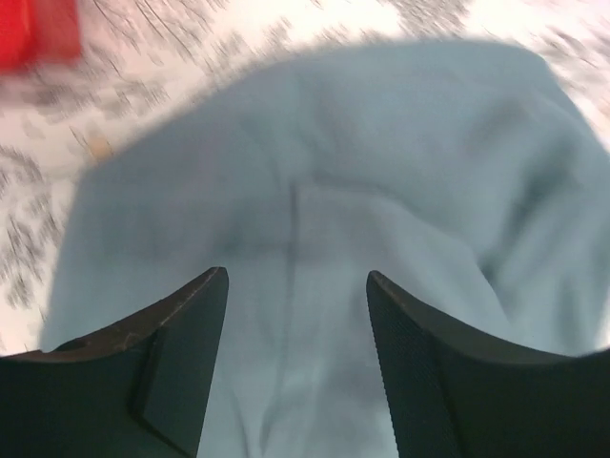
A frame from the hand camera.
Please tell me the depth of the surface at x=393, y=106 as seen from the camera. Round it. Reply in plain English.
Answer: That's 0.21 m.
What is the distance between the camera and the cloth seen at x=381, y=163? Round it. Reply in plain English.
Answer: The depth is 0.22 m.
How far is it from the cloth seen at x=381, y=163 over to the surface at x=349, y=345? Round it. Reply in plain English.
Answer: Roughly 0.12 m.
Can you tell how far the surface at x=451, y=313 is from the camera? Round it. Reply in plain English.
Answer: Maybe 0.24 m.
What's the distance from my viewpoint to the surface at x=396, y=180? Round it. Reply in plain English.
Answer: The depth is 0.22 m.
